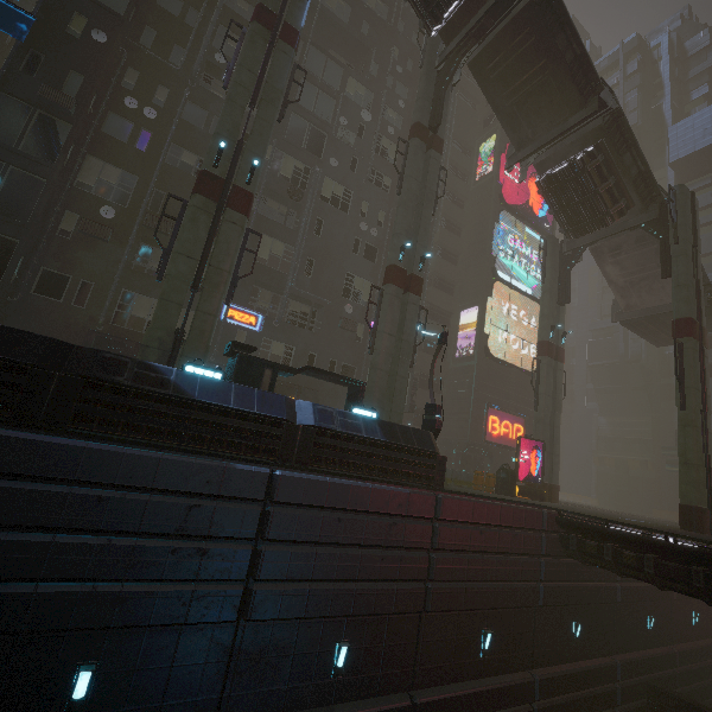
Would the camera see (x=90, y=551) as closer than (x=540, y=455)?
Yes

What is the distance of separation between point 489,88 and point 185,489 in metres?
25.8

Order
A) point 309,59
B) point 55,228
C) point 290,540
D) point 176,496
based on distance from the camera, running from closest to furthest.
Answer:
point 176,496
point 290,540
point 55,228
point 309,59

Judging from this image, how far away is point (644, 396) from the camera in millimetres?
45997

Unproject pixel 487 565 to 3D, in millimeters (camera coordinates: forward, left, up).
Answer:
(13732, -4779, -7616)

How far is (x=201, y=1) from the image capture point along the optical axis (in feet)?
75.5

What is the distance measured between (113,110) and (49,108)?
3.43m

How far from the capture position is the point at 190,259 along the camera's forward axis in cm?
1406

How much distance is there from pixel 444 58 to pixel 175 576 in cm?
2670

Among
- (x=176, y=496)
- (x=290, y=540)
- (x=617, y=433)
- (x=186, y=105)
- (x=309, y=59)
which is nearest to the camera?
(x=176, y=496)

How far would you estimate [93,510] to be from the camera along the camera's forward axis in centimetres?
815

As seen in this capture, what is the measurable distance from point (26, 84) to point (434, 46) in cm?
2124

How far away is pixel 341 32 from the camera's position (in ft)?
95.0

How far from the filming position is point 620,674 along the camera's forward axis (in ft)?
55.7

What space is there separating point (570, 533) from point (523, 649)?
4.89 metres

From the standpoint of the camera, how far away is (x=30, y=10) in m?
26.5

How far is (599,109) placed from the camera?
20.7m

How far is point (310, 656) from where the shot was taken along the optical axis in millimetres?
10276

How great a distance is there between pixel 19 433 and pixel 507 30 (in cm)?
2670

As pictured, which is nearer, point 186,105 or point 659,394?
point 186,105

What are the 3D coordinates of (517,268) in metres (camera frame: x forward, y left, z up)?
(33.91, -14.55, 7.81)

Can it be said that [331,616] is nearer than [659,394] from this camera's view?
Yes

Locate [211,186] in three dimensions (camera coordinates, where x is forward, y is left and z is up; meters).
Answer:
(14.80, 5.57, 6.55)
